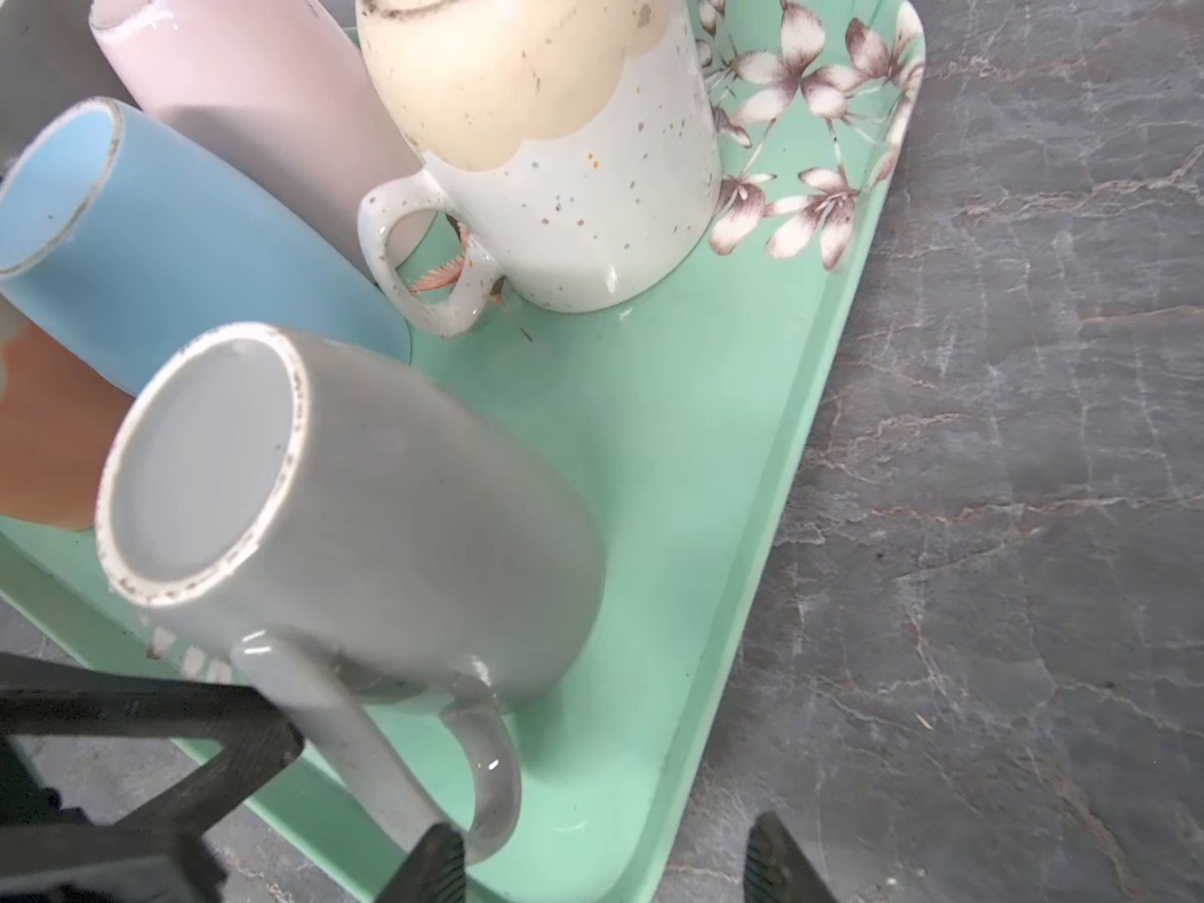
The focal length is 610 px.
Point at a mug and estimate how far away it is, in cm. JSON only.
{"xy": [333, 528], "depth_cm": 10.5}
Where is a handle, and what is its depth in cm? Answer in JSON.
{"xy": [410, 194], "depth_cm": 18.7}
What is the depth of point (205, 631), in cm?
10.6
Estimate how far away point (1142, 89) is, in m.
0.173
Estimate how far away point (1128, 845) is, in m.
0.128
